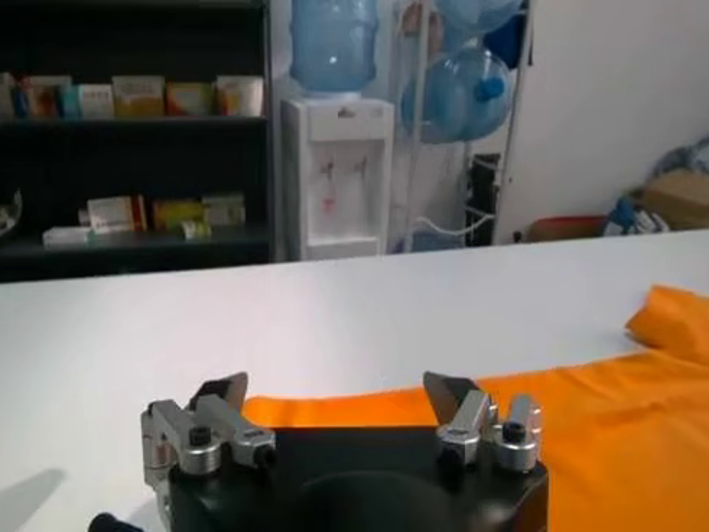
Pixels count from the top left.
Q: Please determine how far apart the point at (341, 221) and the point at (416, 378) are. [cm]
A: 122.9 cm
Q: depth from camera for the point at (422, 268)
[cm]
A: 53.3 cm
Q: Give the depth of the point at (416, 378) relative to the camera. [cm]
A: 35.4 cm
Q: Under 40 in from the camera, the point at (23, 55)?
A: no
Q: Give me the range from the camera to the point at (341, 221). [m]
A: 1.558 m
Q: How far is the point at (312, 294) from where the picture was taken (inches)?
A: 18.3 in
